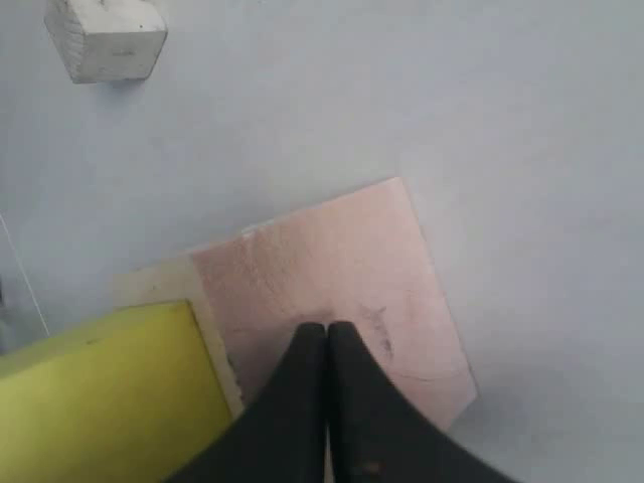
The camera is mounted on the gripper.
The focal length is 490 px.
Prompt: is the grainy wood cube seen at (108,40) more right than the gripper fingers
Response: No

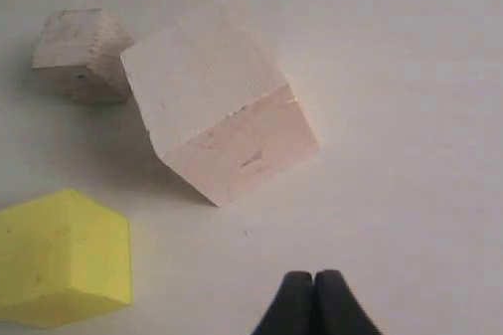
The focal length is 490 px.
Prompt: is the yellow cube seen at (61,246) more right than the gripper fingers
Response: No

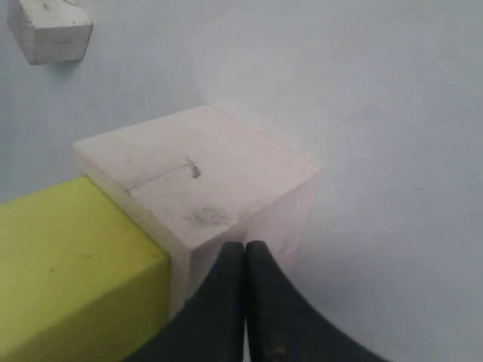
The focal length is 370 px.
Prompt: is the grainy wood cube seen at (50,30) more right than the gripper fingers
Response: No

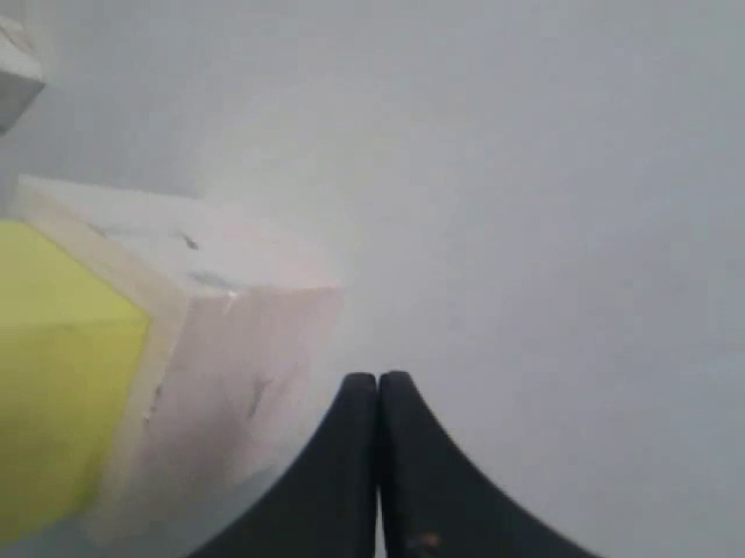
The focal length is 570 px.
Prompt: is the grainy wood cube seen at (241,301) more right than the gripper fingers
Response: No

